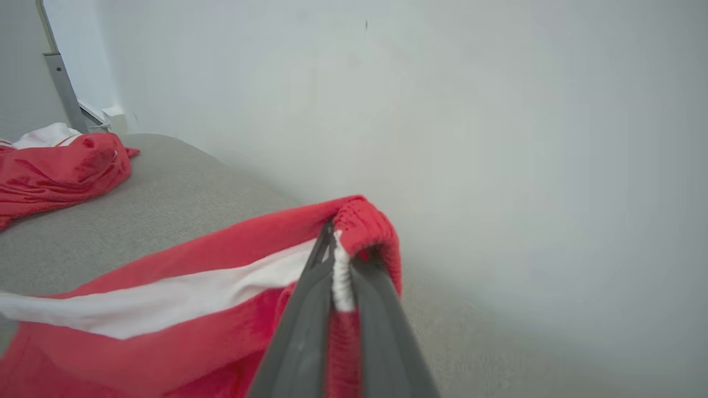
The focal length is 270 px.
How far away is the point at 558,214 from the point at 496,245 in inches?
3.61

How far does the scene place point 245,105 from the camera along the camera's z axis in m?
0.58

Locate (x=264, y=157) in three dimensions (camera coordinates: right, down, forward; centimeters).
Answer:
(-20.7, -14.3, 61.4)

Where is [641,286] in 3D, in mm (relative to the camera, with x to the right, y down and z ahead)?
(365, 85, 329)

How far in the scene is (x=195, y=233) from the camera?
1.007 feet

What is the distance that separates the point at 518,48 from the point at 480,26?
51 mm

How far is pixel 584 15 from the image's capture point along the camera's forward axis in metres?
0.26

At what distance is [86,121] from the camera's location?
96.4 centimetres

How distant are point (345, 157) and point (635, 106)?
0.39m

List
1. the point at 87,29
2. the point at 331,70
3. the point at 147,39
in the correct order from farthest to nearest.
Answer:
the point at 87,29, the point at 147,39, the point at 331,70

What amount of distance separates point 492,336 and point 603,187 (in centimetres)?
22.4

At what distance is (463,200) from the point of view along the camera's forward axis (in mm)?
410

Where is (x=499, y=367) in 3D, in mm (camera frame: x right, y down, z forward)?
(135, 139, 250)

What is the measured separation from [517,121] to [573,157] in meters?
0.08

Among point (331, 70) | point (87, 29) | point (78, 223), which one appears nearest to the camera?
point (78, 223)

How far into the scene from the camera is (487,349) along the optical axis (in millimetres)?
263

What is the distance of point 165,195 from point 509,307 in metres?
0.54

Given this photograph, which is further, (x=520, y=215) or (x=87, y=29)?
(x=87, y=29)

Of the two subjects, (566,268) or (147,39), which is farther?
(147,39)

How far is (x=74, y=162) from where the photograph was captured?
11.37 inches

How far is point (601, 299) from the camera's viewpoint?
0.36m

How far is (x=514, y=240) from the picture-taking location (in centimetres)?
39.3

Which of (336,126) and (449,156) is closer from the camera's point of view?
(449,156)
